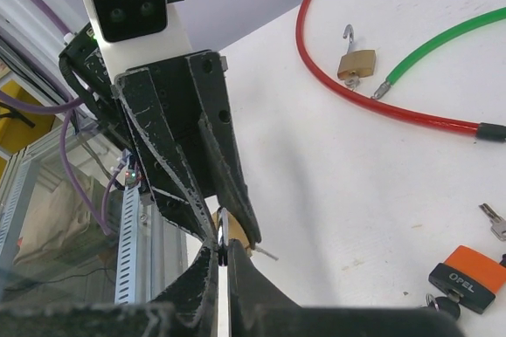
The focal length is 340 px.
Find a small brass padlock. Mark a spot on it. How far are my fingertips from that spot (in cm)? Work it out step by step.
Where the fingertips would meet: at (224, 246), depth: about 14.9 cm
Small brass padlock: at (357, 65), depth: about 47.7 cm
Forward = object depth - fingertip depth = 47.7 - 14.9 = 32.8 cm
Right of the fingertips: about 18.5 cm
Down from the fingertips: about -21.5 cm
Straight-line distance = sqrt(forward^2 + right^2 + down^2) = sqrt(32.8^2 + 18.5^2 + (-21.5)^2) = 43.4 cm
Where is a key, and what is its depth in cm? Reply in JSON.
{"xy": [489, 214], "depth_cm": 31.4}
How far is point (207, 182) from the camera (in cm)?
25.0
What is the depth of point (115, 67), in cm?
21.9
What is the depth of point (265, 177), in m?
0.47
